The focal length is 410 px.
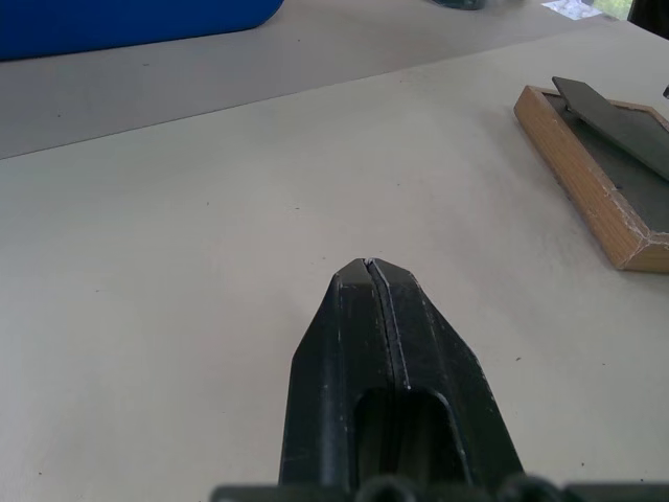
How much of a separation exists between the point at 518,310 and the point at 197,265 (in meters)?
0.14

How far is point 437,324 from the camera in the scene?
0.07 metres

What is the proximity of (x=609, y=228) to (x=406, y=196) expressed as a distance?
4.61 inches

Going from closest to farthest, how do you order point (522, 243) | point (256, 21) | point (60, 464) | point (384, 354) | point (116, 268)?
point (384, 354) → point (60, 464) → point (116, 268) → point (522, 243) → point (256, 21)

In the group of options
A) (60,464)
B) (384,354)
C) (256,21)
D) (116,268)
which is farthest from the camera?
(256,21)

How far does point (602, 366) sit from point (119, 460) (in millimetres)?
189

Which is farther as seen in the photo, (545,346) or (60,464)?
(545,346)

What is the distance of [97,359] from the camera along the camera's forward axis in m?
0.13

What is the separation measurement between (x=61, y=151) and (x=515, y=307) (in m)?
0.23

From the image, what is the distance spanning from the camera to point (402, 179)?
0.24 m

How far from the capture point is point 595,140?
28.1 centimetres

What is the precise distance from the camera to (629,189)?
244mm

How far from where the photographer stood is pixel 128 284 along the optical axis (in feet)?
0.51

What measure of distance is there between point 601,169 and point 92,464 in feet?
0.96

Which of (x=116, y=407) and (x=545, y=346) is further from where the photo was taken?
(x=545, y=346)

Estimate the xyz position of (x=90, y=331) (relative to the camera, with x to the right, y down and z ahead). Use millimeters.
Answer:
(-84, 27, 141)

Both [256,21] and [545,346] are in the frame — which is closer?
[545,346]

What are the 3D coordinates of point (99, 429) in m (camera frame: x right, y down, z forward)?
(-0.069, 0.052, 0.120)

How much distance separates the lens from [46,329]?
0.14 meters

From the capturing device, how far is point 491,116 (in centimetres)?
31.2

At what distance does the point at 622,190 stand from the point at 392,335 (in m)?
0.24

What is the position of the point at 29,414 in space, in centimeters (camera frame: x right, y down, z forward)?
(-8.9, 4.8, 11.9)

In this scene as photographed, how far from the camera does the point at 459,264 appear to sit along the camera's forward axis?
0.662 feet
